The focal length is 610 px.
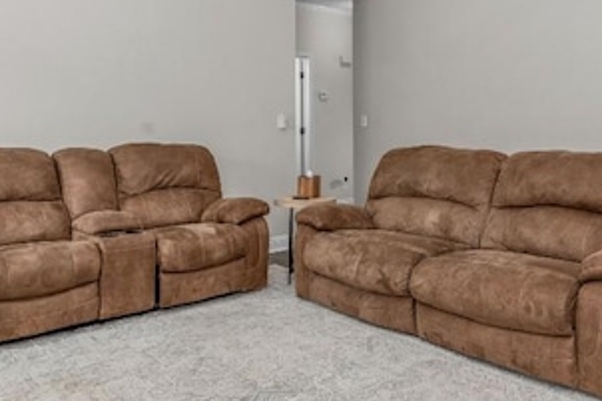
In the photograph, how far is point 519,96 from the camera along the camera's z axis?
4.93m

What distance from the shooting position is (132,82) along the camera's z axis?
4.68 m

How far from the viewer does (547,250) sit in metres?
3.15

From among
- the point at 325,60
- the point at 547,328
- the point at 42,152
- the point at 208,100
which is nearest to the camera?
the point at 547,328

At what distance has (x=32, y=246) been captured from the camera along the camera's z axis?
11.7 feet

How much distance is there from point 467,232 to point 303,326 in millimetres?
1085

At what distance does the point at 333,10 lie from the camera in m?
8.93

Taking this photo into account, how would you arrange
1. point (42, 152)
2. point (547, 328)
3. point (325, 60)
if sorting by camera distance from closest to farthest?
point (547, 328), point (42, 152), point (325, 60)

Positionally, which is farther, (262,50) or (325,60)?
(325,60)

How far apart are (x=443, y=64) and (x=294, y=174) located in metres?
1.75

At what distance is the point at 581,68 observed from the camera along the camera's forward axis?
4448 mm

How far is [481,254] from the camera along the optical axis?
3.17m

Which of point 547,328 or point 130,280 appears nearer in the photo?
point 547,328

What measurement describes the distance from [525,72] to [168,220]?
120 inches

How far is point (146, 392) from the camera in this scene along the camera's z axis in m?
2.83

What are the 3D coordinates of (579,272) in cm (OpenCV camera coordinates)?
(127, 33, 269)

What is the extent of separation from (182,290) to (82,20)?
204 centimetres

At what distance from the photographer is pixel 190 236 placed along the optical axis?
155 inches

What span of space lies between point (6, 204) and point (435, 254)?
2.49m

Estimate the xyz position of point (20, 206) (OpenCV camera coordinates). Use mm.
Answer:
(-1612, 13, 3859)

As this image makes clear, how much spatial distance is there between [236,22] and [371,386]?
3445mm

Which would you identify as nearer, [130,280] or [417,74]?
[130,280]

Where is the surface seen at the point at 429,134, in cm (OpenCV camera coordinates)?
(126, -64, 580)
